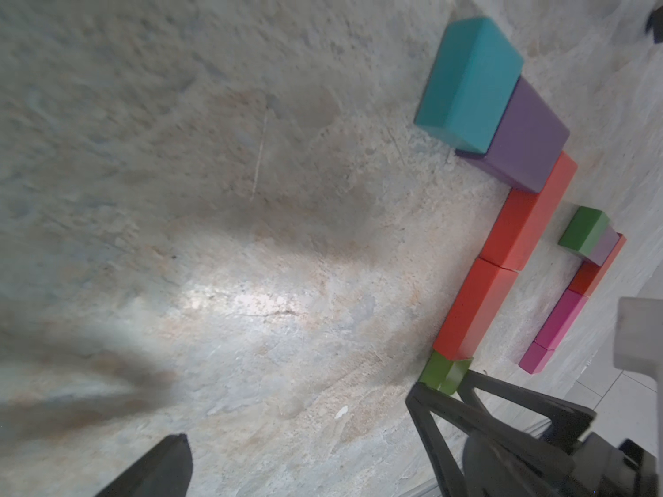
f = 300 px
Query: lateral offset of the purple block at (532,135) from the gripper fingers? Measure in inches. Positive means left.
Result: -3.4
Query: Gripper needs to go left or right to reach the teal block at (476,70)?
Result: right
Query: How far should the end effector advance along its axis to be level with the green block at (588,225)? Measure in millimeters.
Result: 148
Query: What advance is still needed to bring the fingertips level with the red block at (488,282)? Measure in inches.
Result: 3.4
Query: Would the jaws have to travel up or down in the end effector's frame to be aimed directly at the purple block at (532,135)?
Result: up
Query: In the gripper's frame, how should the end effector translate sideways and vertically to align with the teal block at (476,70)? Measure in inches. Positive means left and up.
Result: (-1.8, 3.9)
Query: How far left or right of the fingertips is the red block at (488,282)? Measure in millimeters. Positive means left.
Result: -90
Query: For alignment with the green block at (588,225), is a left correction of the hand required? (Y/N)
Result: N.
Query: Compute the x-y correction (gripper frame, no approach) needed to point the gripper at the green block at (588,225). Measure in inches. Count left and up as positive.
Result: (-7.5, 0.8)
